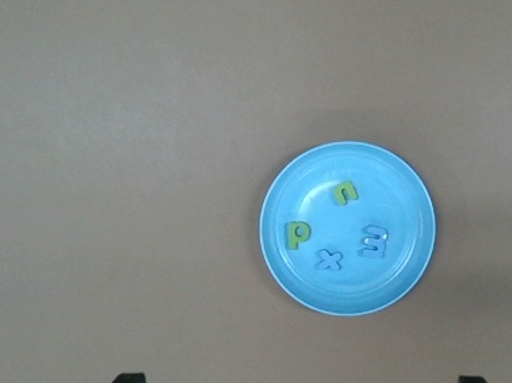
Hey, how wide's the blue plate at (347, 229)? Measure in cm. 20 centimetres
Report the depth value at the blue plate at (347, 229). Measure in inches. 24 inches
